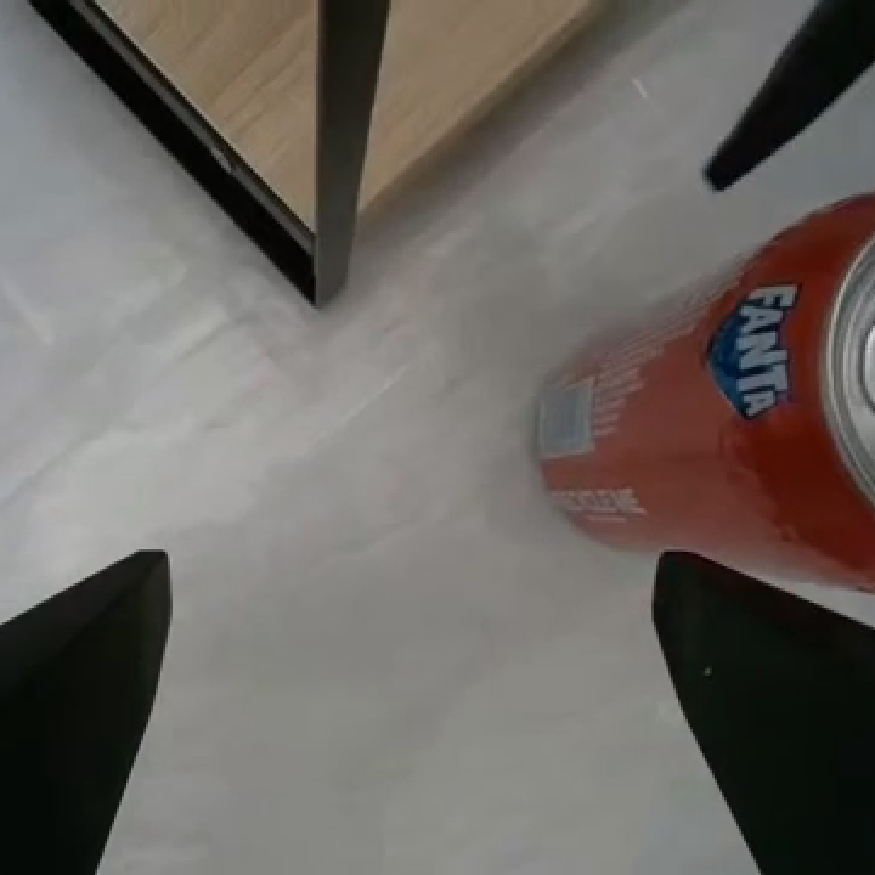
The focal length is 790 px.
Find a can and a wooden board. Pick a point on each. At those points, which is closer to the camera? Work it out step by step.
Can: pixel (832, 426), depth ≈ 10.8 cm
Wooden board: pixel (234, 47), depth ≈ 18.3 cm
Depths: 10.8 < 18.3
Closer: can
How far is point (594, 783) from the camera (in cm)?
22.2
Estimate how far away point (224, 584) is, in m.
0.22
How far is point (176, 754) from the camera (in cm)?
21.7
